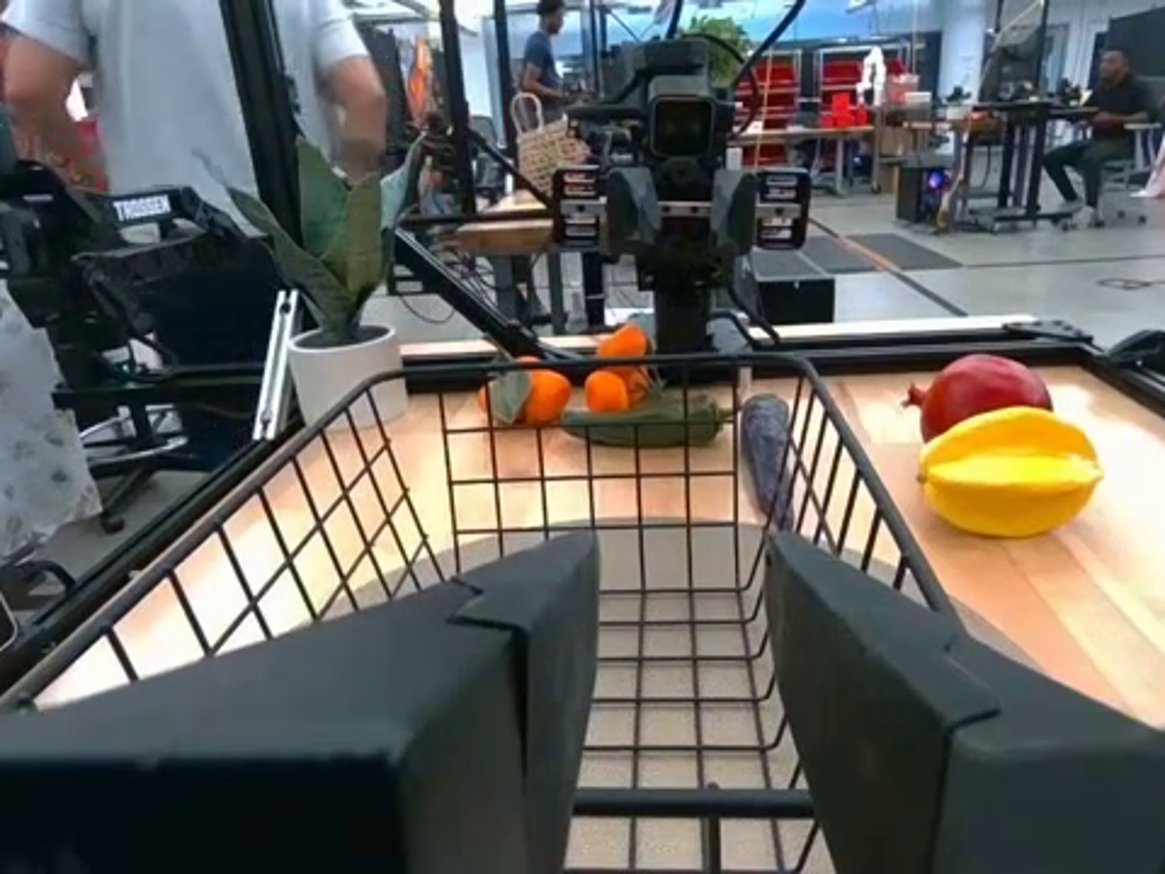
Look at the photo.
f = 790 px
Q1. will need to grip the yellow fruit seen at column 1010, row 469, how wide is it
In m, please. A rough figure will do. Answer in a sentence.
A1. The width across the yellow fruit seen at column 1010, row 469 works out to 0.1 meters.

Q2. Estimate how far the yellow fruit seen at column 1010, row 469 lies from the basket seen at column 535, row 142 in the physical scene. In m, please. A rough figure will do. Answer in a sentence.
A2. A string stretched from the basket seen at column 535, row 142 to the yellow fruit seen at column 1010, row 469 would measure 1.8 meters.

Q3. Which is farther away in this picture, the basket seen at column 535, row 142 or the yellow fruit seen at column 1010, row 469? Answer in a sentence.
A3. When the basket seen at column 535, row 142 and the yellow fruit seen at column 1010, row 469 are compared by camera distance, the farther is the basket.

